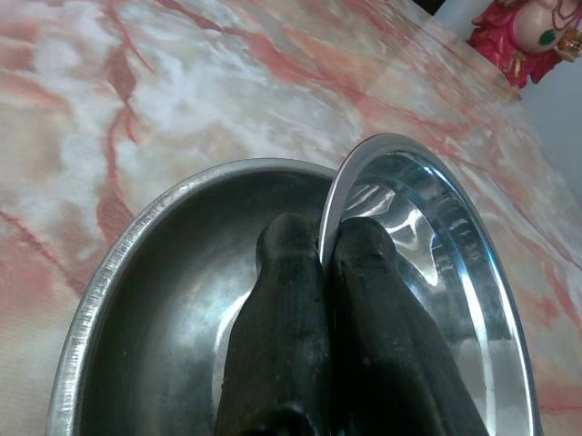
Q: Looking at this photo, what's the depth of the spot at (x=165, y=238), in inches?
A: About 5.0 inches
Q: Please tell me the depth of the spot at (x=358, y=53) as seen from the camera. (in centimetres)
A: About 38.9 centimetres
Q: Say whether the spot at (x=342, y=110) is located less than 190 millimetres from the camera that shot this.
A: No
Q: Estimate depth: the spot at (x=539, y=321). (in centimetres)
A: About 27.9 centimetres
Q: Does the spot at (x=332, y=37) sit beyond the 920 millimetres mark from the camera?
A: No
